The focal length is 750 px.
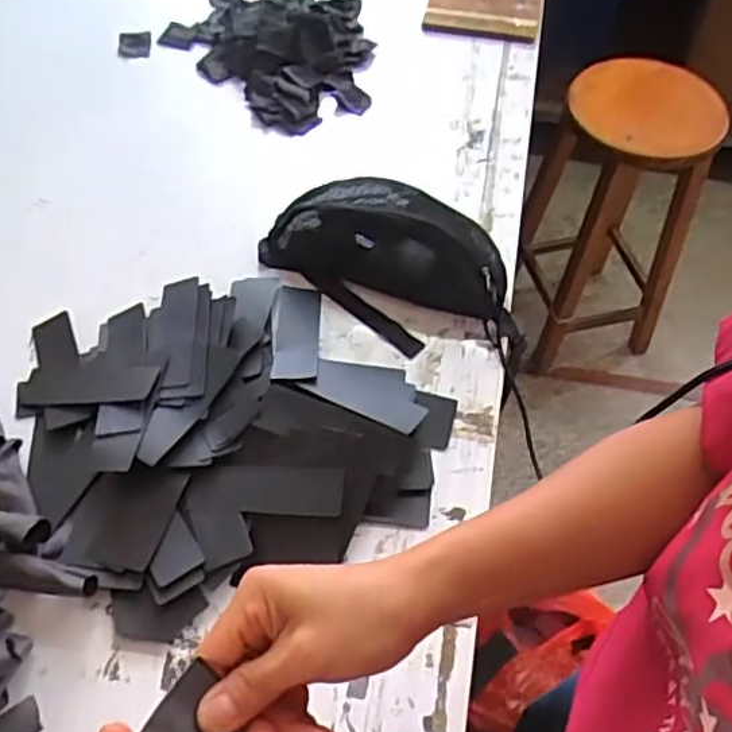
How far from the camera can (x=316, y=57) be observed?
1.096 metres

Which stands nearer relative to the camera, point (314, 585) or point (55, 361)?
point (314, 585)

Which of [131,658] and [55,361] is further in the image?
[55,361]

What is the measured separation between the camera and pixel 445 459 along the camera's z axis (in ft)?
2.527

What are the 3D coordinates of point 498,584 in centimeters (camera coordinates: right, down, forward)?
(7.0, 11.5, 39.6)

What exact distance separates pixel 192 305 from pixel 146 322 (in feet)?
0.181

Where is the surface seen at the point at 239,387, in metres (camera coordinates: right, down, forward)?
(-0.133, 0.023, 0.793)

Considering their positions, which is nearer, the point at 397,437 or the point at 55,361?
the point at 397,437

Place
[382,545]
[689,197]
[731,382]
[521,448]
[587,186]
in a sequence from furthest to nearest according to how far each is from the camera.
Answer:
[587,186] > [521,448] > [689,197] > [382,545] > [731,382]

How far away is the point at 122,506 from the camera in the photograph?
0.716 m

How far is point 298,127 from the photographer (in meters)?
1.051

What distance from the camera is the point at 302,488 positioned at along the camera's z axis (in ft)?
2.351

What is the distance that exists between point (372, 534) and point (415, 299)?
11.16 inches

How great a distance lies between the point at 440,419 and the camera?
78.0cm

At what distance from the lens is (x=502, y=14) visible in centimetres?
123.7

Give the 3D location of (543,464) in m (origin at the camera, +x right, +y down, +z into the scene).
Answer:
(0.395, 0.219, 1.665)

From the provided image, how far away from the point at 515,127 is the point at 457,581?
84.2 centimetres

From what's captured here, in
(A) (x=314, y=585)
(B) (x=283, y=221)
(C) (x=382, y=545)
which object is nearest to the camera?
(A) (x=314, y=585)

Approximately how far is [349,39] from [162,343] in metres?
0.609

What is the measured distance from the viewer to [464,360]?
2.778 ft

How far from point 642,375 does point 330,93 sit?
1059mm

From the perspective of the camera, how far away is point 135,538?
70.2 cm

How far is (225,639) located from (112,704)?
0.335 m
